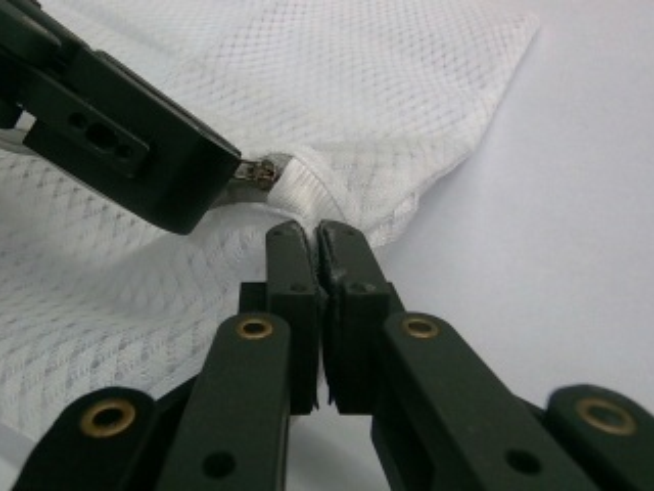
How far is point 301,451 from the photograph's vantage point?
5.05 inches

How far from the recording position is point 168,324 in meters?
0.139

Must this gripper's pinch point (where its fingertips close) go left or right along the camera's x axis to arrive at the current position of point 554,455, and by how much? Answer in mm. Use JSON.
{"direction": "right", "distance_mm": 26}

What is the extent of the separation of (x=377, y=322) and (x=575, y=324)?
0.119m

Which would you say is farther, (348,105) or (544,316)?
(348,105)

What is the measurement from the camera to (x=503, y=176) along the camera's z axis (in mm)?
211

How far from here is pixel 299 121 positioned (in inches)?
8.49

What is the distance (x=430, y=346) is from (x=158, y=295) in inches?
4.28

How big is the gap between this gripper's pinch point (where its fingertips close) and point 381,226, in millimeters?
58

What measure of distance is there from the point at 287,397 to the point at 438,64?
9.71 inches

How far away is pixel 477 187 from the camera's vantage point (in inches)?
8.03

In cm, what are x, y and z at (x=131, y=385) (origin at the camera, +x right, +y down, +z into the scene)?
(-5.4, 3.8, 11.7)

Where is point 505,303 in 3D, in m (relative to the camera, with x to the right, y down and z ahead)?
(0.065, 0.021, 0.168)

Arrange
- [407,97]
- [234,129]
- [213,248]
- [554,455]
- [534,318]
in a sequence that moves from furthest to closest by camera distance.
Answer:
[407,97] → [234,129] → [534,318] → [213,248] → [554,455]

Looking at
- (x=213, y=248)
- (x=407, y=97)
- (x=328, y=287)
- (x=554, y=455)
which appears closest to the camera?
(x=554, y=455)

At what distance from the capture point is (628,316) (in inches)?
6.78

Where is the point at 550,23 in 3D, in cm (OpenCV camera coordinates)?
(15.1, -15.0, 31.4)

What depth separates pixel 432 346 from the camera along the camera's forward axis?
69 millimetres

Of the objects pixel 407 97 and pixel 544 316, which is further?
pixel 407 97

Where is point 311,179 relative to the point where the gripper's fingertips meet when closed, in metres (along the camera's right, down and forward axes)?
(-0.003, -0.025, 0.011)

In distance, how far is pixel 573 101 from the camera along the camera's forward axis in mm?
258

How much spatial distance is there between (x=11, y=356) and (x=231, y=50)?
7.61 inches

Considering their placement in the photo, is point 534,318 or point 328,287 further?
point 534,318

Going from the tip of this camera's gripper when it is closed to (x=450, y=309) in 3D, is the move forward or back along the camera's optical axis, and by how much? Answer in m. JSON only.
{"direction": "forward", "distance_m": 0.051}

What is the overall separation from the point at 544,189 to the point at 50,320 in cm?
20.8

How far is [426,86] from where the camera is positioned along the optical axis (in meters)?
0.246

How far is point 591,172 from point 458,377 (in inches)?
7.78
